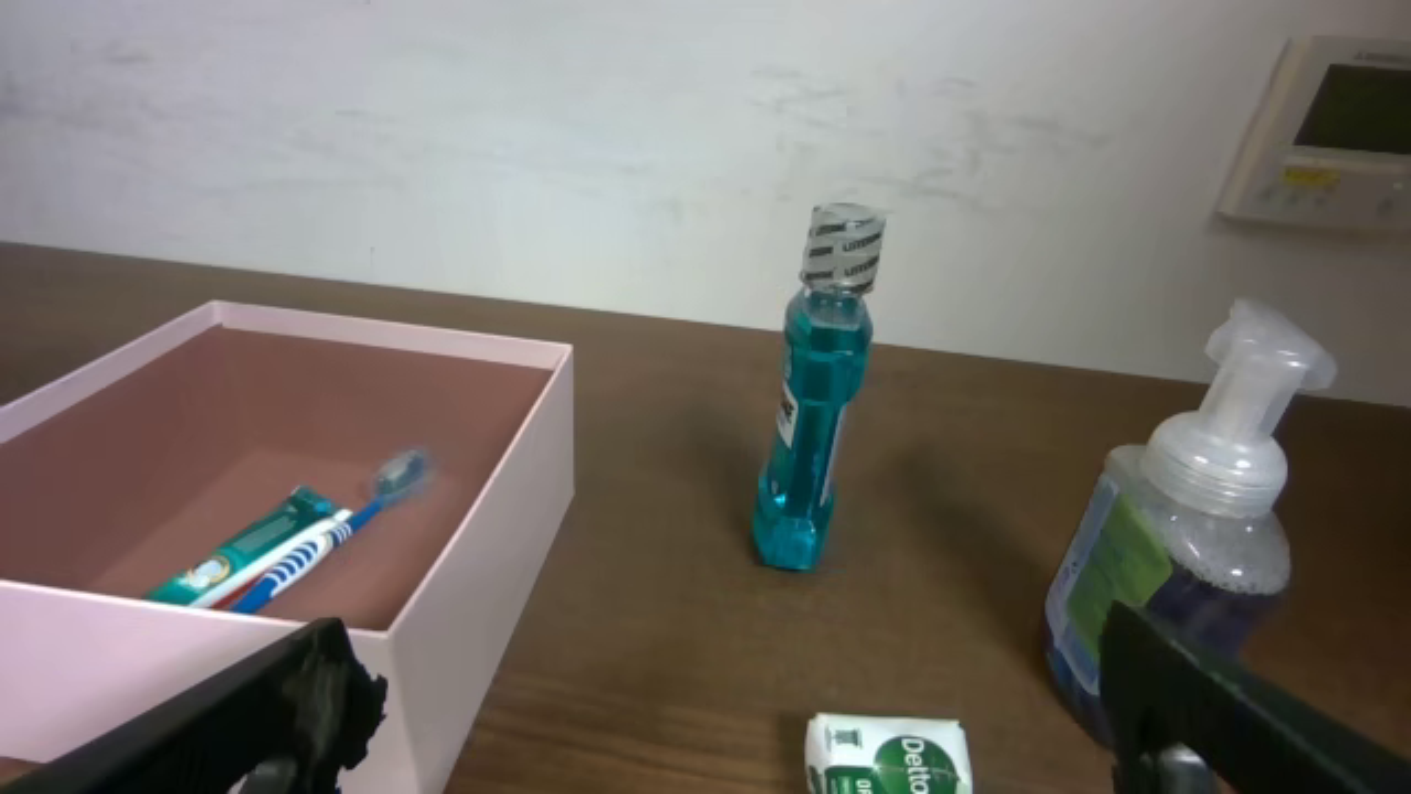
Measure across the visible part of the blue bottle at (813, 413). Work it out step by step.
Actual span ≈ 17.5 cm
Edge pixels: (789, 567), (847, 205)
Apparent span = √((847 - 789)² + (567 - 205)²) = 367 px
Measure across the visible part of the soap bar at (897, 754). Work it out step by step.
Actual span ≈ 5.4 cm
Edge pixels: (805, 754), (966, 754)
Apparent span = 966 - 805 = 161 px
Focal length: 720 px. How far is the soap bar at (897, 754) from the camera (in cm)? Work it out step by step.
Distance from the camera = focal length · actual span / apparent span = 720 · 5.4 / 161 = 24.1 cm
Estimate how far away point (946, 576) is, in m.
0.368
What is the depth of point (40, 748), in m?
0.238
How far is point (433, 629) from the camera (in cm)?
21.9
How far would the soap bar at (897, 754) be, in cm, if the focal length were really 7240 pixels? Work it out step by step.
Distance from the camera = focal length · actual span / apparent span = 7240 · 5.4 / 161 = 242.8 cm
